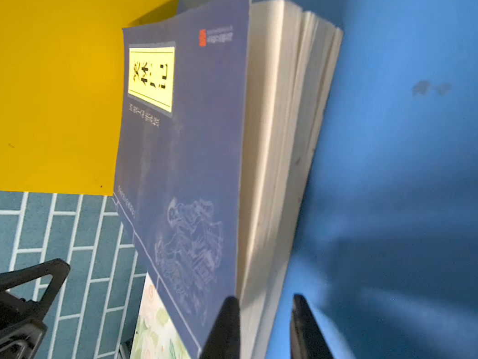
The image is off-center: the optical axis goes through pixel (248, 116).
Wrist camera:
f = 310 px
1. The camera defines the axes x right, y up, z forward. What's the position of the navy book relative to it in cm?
(-3.2, 3.3, 13.8)
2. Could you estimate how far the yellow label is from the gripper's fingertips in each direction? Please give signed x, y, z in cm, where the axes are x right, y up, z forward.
(-6.2, 9.1, 8.5)
